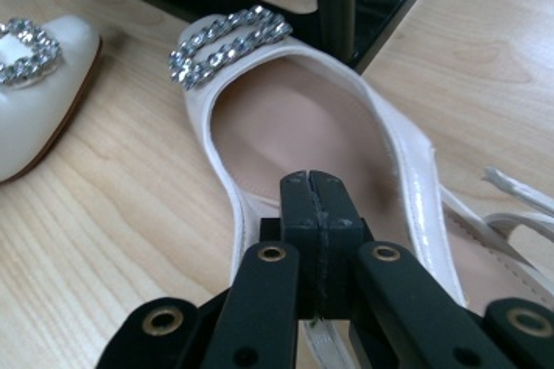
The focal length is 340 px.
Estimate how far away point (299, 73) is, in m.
0.17
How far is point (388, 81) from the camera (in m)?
0.18
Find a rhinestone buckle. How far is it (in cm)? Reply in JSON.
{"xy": [190, 72], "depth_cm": 16.3}
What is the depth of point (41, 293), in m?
0.17
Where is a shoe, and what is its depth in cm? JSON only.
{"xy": [21, 69], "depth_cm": 17.5}
